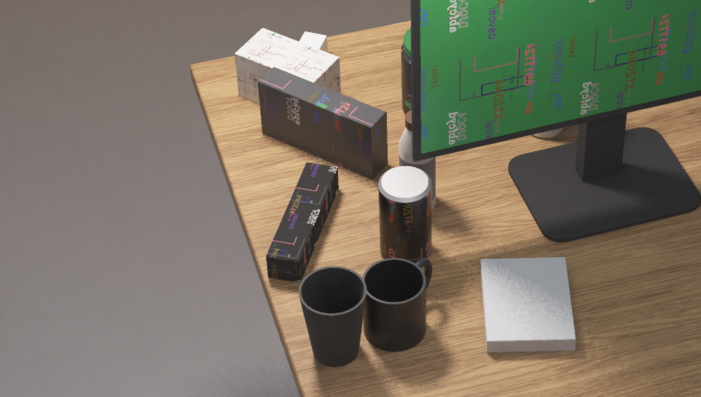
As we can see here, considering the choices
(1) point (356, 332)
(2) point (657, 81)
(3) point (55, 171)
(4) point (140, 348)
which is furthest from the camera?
(3) point (55, 171)

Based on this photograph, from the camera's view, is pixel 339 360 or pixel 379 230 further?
pixel 379 230

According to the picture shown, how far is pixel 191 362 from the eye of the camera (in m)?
3.23

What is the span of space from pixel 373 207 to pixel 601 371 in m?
0.40

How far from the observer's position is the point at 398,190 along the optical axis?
2.17 metres

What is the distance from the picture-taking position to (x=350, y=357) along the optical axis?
6.968 feet

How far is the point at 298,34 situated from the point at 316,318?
192.7 centimetres

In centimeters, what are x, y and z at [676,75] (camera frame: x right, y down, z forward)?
(41.3, -15.5, 224.3)

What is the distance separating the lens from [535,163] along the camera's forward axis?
2367mm

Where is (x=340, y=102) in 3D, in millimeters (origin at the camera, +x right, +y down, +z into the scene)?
(-13, -127, 2343)

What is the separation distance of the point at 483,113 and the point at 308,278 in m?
0.30

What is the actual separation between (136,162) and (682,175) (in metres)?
1.56

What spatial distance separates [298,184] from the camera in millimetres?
2307

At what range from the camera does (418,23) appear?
6.766 feet

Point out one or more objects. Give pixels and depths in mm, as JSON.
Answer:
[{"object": "mug", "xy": [396, 303], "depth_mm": 2087}, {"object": "can", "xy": [405, 213], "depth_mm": 2175}]

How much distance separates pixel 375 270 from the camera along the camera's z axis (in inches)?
84.32

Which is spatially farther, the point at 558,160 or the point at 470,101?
the point at 558,160

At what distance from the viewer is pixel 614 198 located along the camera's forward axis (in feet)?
7.58
